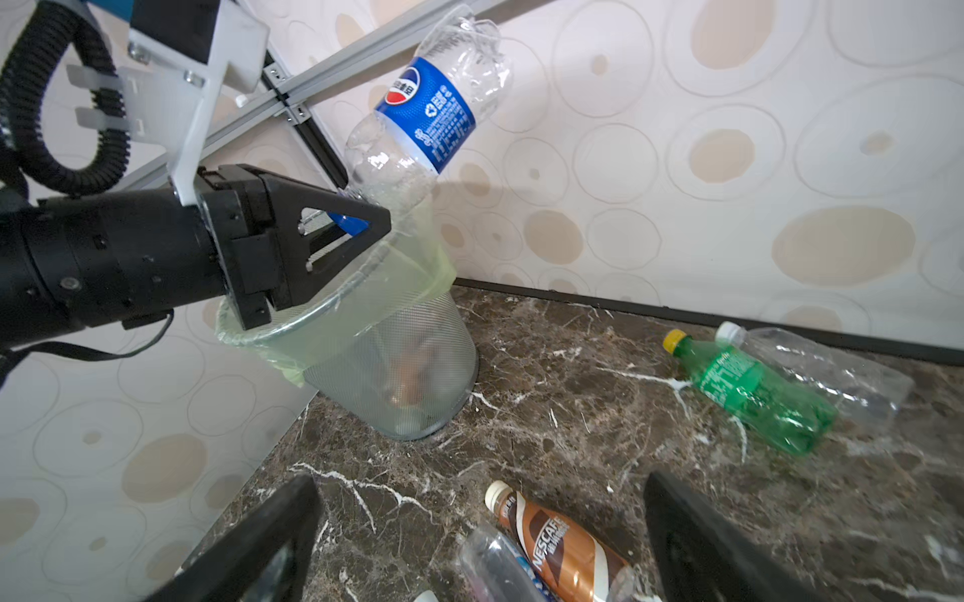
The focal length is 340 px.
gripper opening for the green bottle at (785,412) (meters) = 0.058
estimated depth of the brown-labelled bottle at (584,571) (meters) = 0.293
